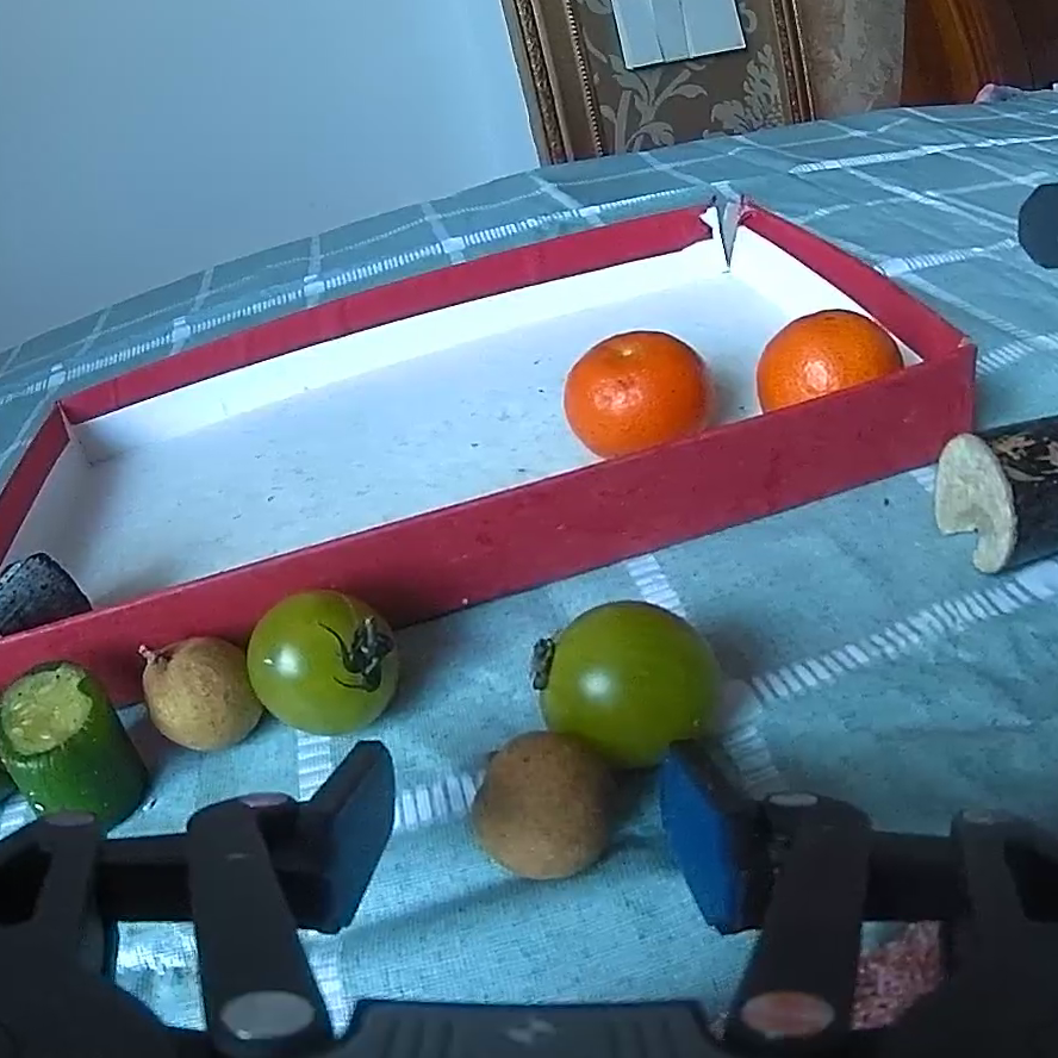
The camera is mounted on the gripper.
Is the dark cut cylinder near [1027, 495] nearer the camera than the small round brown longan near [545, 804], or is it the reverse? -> Pretty sure it's the small round brown longan.
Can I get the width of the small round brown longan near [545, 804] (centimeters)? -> roughly 2.5 centimeters
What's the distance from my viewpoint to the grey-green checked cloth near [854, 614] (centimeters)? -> 19.9 centimeters from the camera.
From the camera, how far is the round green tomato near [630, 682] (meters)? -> The camera is 0.163 meters from the round green tomato near [630, 682].
